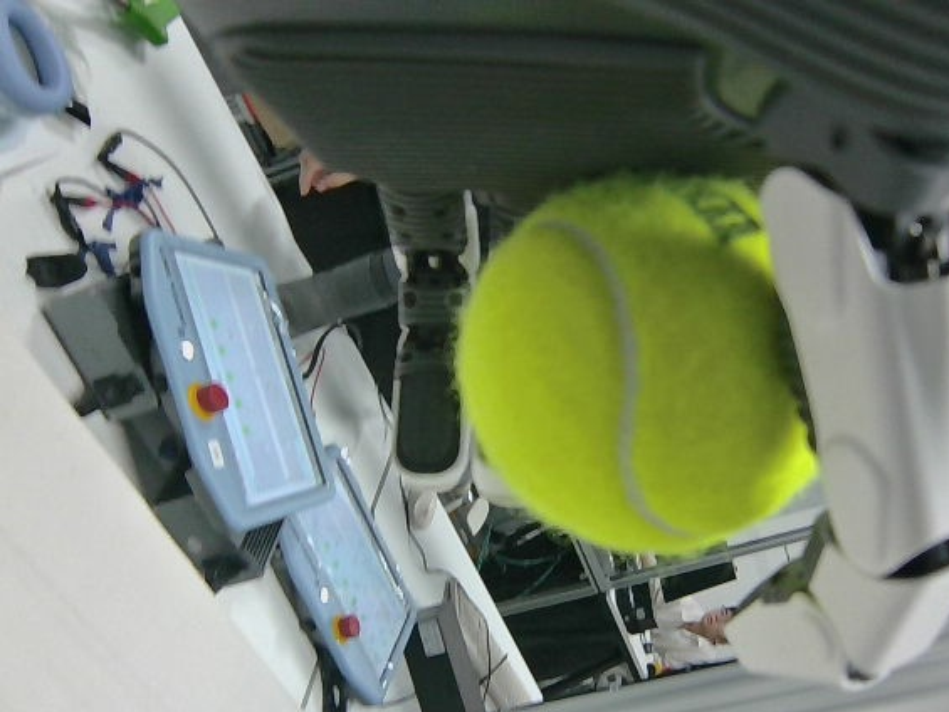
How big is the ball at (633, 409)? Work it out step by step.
True size ≈ 5.4 cm
Edge pixels: (585, 186), (665, 553)
Size in the image = √((665 − 585)² + (553 − 186)²) = 376 px
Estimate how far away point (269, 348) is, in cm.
73.8
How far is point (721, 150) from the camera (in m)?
0.090
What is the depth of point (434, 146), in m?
0.089
